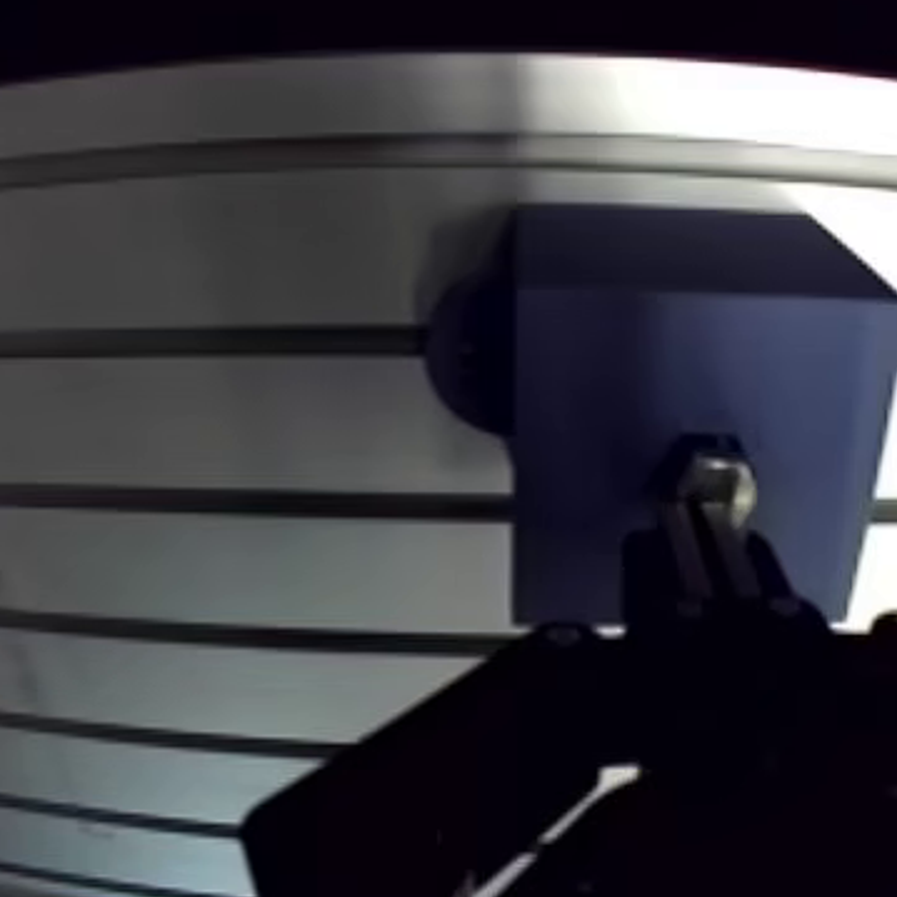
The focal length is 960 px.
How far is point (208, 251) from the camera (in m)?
0.236
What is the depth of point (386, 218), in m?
0.233
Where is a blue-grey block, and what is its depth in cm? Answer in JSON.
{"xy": [710, 323], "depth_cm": 17.2}
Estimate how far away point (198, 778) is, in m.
0.325
